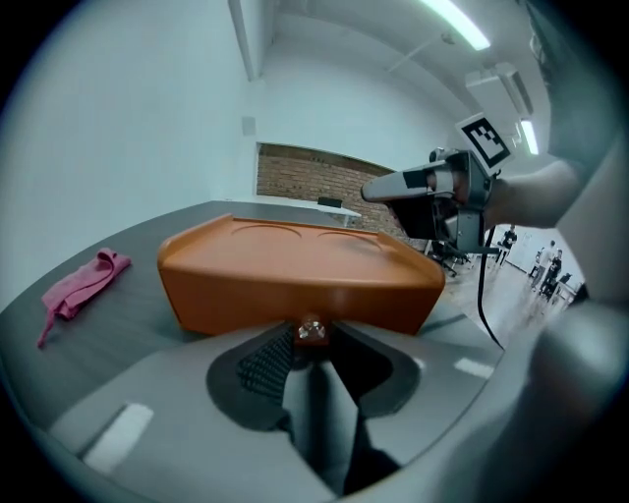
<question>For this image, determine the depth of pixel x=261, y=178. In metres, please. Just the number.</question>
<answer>1.634</answer>
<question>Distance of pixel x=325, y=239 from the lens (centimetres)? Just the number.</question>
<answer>15.2</answer>
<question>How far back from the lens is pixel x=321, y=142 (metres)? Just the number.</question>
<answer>1.486</answer>
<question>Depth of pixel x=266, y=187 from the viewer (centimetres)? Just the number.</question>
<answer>168.5</answer>
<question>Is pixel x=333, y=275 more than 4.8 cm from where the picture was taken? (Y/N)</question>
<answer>Y</answer>
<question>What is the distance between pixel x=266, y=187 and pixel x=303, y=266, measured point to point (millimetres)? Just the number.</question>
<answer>1823</answer>
